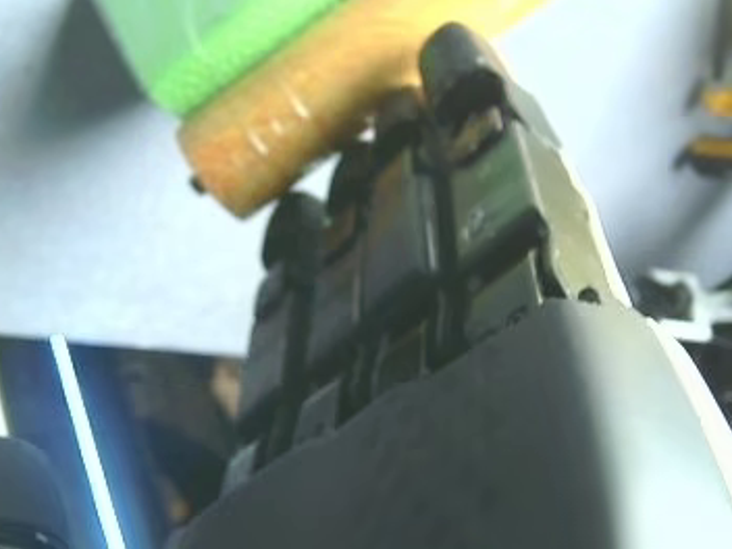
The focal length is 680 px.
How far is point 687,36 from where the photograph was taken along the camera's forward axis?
38.9 cm

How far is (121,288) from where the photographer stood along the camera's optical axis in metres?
0.34

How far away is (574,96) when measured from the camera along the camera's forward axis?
15.22 inches

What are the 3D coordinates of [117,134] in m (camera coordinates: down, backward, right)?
(-0.054, -0.259, -0.095)

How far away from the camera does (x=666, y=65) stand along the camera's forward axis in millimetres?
403

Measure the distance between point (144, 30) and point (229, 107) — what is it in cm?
3.5

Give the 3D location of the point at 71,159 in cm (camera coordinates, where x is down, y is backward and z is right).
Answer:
(-4.4, -25.8, -11.3)

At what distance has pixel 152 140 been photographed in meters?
0.27

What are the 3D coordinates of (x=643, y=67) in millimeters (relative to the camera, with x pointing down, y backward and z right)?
(-113, -395, 151)

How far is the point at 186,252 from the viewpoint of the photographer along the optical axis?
0.34 metres

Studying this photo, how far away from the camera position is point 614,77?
1.278 ft

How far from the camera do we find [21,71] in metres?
0.22

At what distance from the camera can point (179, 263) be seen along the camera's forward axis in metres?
0.34
